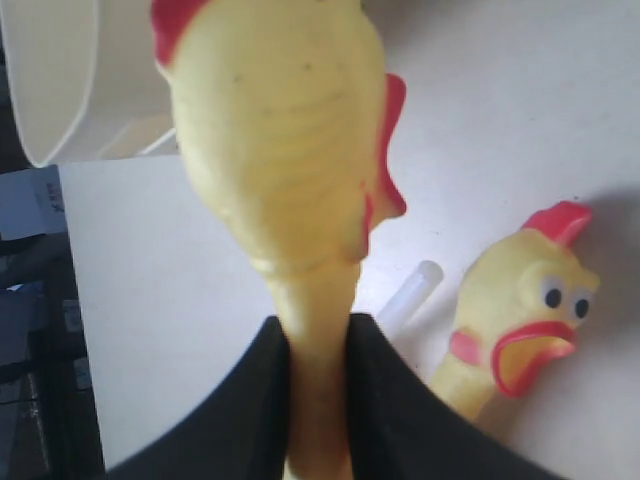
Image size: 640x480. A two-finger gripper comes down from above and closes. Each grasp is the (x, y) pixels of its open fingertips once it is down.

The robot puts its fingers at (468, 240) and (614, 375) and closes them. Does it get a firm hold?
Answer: Yes

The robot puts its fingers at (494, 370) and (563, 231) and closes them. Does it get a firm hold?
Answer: No

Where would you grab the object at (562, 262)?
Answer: [[467, 245], [596, 378]]

